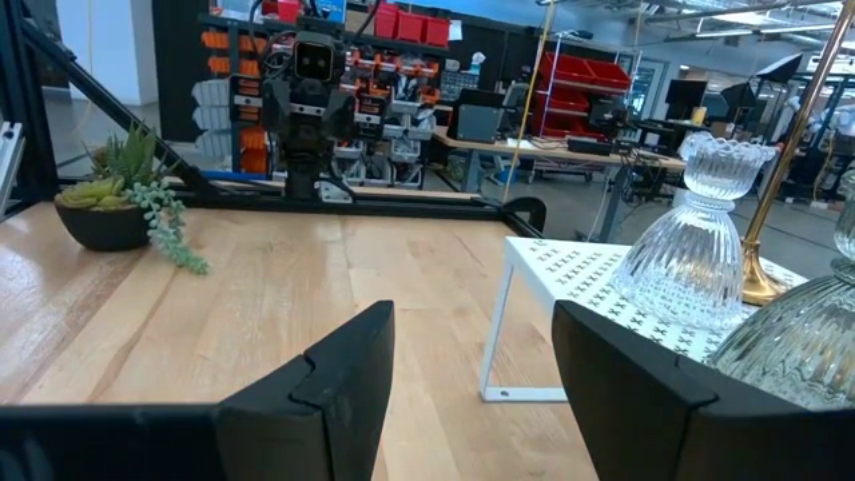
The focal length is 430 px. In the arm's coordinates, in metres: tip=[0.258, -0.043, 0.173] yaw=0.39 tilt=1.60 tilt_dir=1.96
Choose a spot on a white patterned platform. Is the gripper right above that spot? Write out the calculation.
White patterned platform: at (565, 269)
Where the gripper would land: below the image
Error right in the image ≈ 0.082 m
Error up in the image ≈ 0.158 m
Image right, in the arm's axes = (cos(yaw), sin(yaw)) = (cos(0.39), sin(0.39)) = (0.925, 0.380)
Image up, in the arm's axes = (-sin(yaw), cos(yaw)) = (-0.380, 0.925)
Move = error right * image right + error up * image up = 0.082 * (0.925, 0.380) + 0.158 * (-0.380, 0.925) = (0.016, 0.177) m
Goal = tip + move = (0.258, -0.043) + (0.016, 0.177) = (0.274, 0.134) m
Distance to move = sqrt(0.016^2 + 0.177^2) = 0.178 m
Lined up (within 0.02 m)? 0.178 >= 0.02, so no
